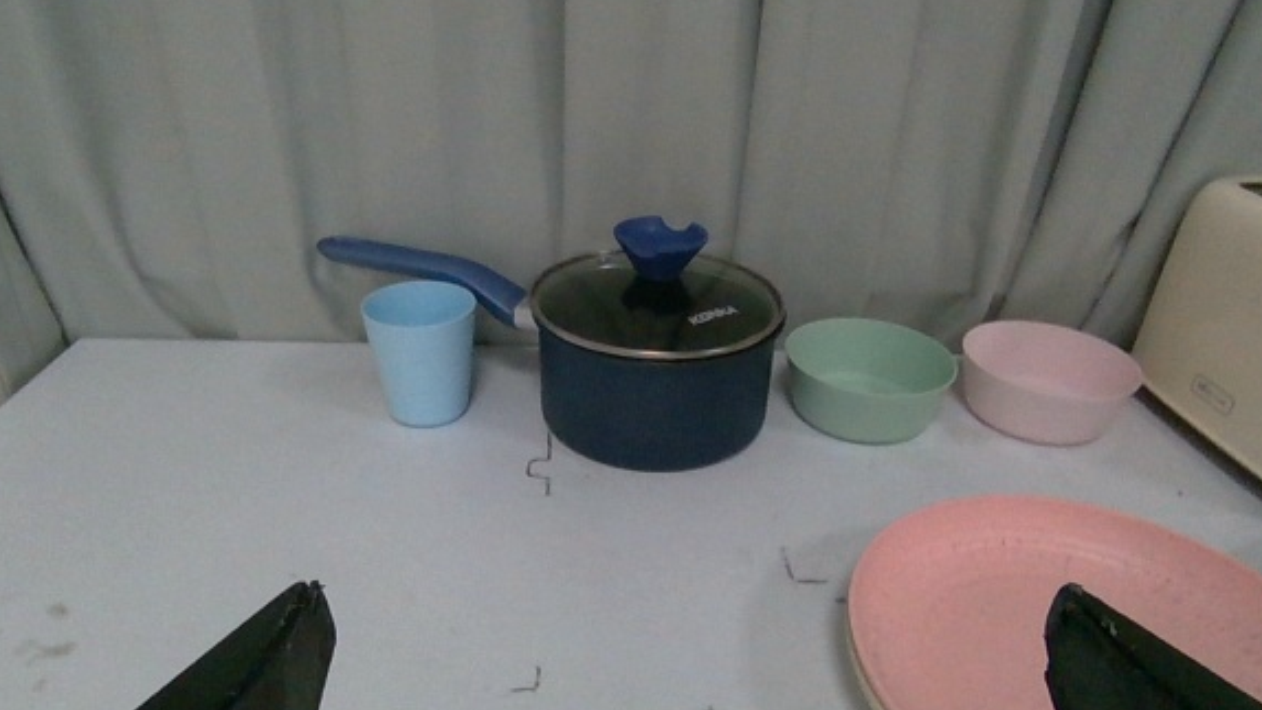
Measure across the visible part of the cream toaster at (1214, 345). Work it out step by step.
Physical size ≈ 18.0 cm
Endpoints: (1214, 183), (1214, 445)
Apparent size = 445 − 183 = 262 px
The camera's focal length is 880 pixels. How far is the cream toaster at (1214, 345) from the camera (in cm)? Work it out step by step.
Distance from the camera = focal length × physical size ÷ apparent size = 880 × 18.0 ÷ 262 = 60.5 cm
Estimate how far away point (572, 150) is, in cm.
60.6
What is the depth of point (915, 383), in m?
0.641
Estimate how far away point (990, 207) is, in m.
0.632
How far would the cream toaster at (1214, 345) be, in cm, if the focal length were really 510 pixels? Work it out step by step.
Distance from the camera = focal length × physical size ÷ apparent size = 510 × 18.0 ÷ 262 = 35.0 cm
